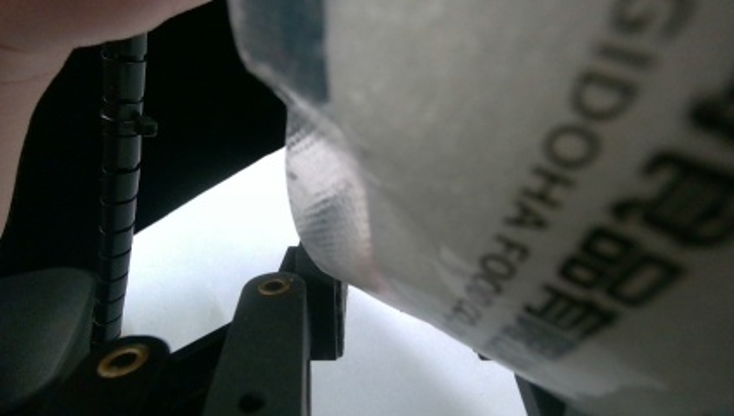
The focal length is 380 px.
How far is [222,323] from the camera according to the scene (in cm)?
26.3

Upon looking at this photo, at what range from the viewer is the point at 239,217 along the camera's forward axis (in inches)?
13.32

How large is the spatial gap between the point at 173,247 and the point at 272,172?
11.3 cm

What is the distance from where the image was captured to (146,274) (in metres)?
0.318

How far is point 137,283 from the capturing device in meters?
0.315

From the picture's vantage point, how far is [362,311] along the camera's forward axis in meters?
0.241

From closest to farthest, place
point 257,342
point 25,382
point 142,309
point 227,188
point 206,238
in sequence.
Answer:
point 257,342
point 25,382
point 142,309
point 206,238
point 227,188

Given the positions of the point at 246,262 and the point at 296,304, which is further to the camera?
the point at 246,262

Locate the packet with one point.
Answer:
(520, 174)

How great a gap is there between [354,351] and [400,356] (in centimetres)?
2.9

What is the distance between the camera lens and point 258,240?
31.2 centimetres

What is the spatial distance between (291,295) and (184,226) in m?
0.312

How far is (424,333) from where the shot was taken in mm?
219

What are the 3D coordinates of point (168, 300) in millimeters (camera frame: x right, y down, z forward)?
(-154, 72, 292)

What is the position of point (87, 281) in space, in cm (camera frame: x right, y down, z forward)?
(-15.0, 3.9, 20.1)

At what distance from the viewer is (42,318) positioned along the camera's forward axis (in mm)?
183

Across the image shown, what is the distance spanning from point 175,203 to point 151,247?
2.40 inches

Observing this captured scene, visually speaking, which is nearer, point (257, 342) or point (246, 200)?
point (257, 342)
